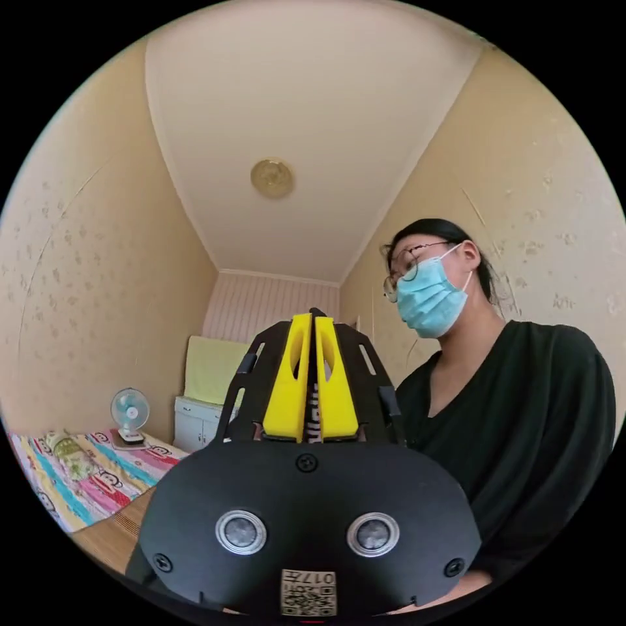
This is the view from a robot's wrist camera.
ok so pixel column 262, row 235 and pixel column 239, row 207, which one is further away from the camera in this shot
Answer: Pixel column 262, row 235.
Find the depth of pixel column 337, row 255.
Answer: Roughly 8.6 ft.
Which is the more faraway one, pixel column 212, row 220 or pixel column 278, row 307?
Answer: Pixel column 278, row 307.
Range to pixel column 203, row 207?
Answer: Roughly 5.9 ft.
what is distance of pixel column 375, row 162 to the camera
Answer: Roughly 4.1 ft.
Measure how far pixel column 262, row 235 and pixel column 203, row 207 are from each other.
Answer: Roughly 3.0 ft.
